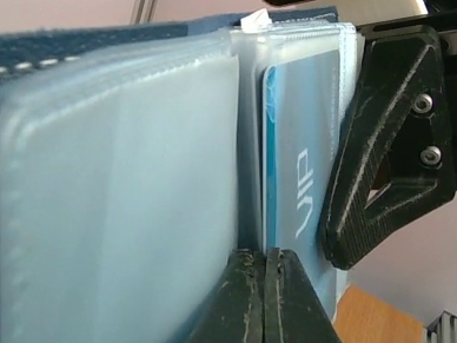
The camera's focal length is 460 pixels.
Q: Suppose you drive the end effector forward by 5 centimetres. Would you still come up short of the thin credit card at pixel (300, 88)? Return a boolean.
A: False
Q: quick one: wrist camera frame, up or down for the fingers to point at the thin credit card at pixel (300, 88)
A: up
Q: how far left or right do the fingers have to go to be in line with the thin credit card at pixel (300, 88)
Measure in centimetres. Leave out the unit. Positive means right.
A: +0.8
